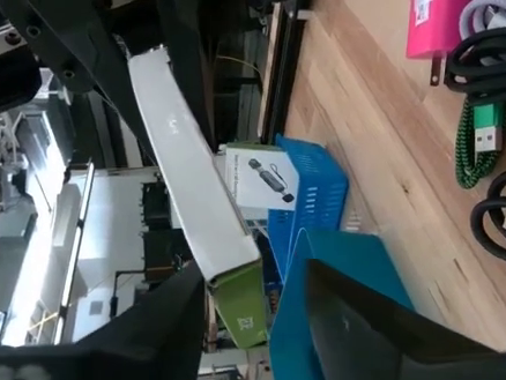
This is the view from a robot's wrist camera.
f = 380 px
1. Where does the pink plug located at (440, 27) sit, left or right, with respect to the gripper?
right
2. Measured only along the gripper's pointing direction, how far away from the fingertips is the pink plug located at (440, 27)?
126 millimeters
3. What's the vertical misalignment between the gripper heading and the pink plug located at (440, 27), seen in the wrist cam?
81 millimeters up
